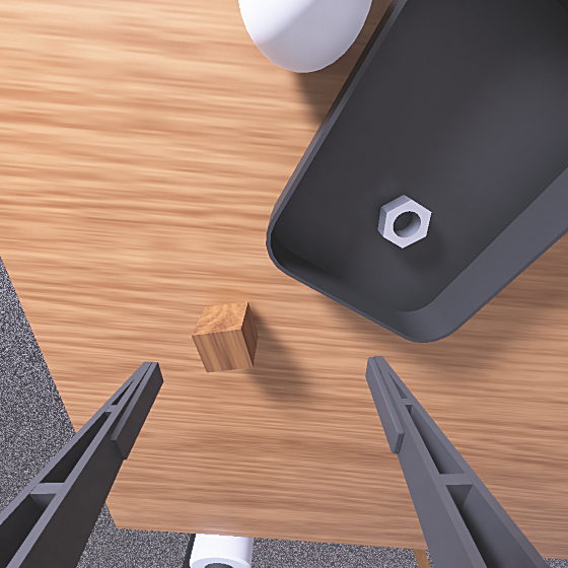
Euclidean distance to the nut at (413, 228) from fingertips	12.8 centimeters
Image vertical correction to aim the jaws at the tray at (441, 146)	up
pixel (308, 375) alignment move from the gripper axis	right: 3.1 centimeters and down: 10.6 centimeters
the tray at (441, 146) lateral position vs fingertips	right: 9.8 centimeters
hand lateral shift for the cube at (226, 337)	left: 3.0 centimeters
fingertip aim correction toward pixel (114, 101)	left: 8.5 centimeters and up: 10.1 centimeters
